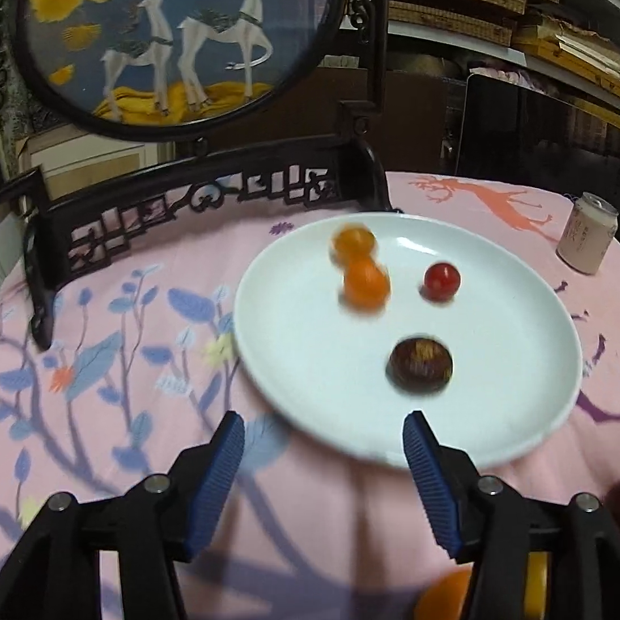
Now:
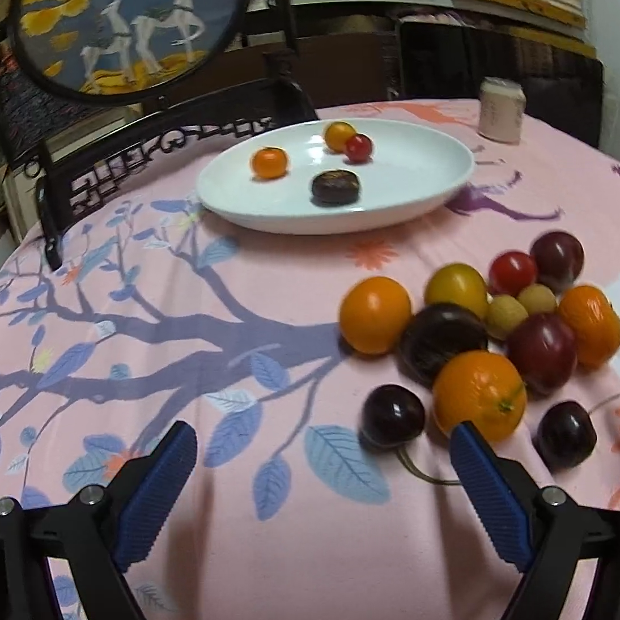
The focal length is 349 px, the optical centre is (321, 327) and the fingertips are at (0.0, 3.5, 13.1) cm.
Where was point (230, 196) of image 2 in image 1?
[277, 334]
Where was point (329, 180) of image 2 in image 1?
[417, 363]
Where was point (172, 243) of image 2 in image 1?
[195, 386]
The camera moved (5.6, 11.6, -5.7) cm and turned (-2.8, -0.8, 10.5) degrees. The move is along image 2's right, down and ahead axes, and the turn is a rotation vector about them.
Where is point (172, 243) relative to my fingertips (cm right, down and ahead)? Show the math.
In image 1: (195, 386)
Lens distortion: too large to triangulate
Estimated depth ≈ 27.2 cm
Right of the camera ≈ -12.7 cm
Down from the camera ≈ -7.2 cm
Offset = (right, down, depth) − fingertips = (-12.7, -7.2, 27.2) − (0.0, 3.5, 13.1) = (-12.7, -10.7, 14.1) cm
Would the fingertips close on that exact spot? no
